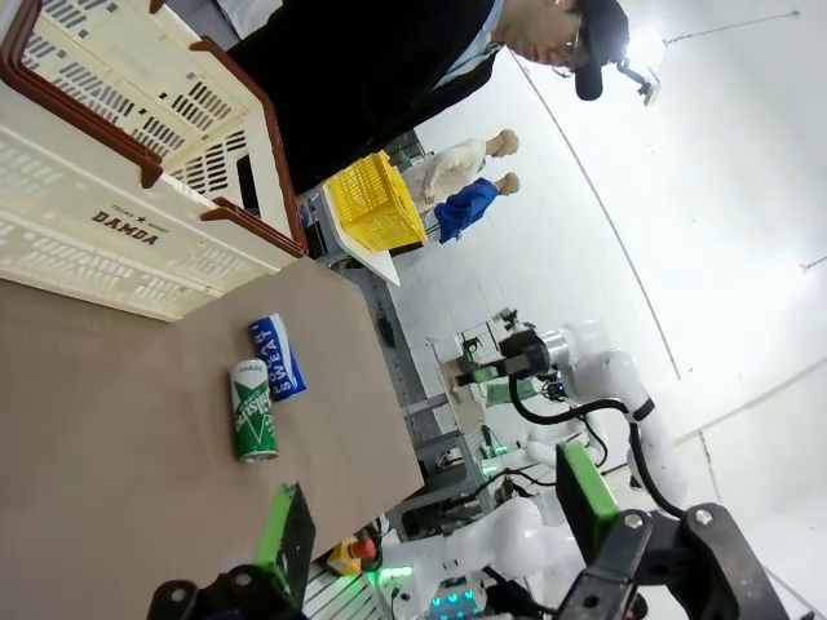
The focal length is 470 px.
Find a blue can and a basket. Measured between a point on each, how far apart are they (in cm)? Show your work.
Blue can: at (274, 349), depth ≈ 69.6 cm
Basket: at (371, 196), depth ≈ 139.2 cm
Difference in the image plane ≈ 43.1 cm
Depth difference = 139.2 - 69.6 = 69.6 cm
Distance = √(difference in the image plane² + depth difference²) = √(43.1² + 69.6²) = 81.9 cm
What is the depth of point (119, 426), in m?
0.402
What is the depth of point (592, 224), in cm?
369.7
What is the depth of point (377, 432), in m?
1.139
